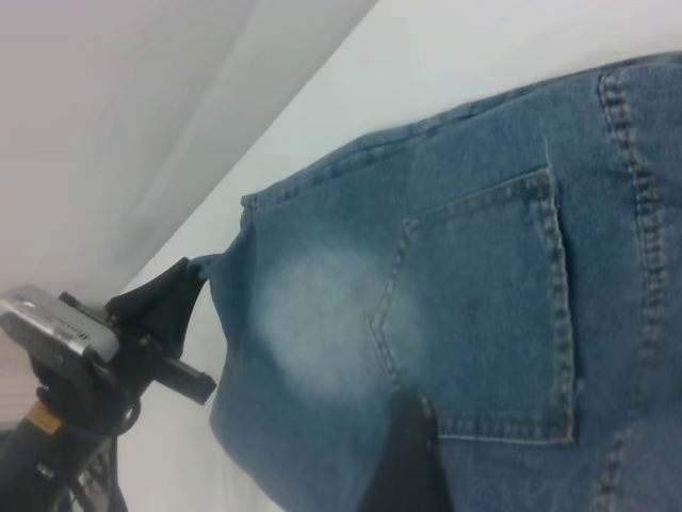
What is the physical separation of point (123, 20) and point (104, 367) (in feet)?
0.814

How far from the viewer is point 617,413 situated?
0.824 ft

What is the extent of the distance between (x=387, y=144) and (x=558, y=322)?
158 millimetres

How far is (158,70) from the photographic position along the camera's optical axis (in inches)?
20.85

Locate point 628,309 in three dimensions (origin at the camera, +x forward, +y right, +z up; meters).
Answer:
(0.248, 0.111, -0.018)

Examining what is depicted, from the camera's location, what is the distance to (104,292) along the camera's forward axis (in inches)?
39.44

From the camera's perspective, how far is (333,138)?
0.463 metres

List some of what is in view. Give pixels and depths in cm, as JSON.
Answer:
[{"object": "pants", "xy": [478, 267], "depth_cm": 31.2}]

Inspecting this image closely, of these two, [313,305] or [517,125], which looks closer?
[517,125]

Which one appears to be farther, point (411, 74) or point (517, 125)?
point (411, 74)

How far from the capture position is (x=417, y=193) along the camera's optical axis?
1.154 ft

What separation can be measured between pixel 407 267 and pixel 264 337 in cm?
16.3

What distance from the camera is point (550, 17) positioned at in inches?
12.10

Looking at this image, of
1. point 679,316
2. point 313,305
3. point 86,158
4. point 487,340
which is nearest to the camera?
point 679,316

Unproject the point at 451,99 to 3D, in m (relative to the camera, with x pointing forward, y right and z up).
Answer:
(0.362, 0.065, 0.090)

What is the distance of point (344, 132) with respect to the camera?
45.1cm

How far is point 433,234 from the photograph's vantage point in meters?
0.339

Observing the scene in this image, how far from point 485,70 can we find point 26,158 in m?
0.468
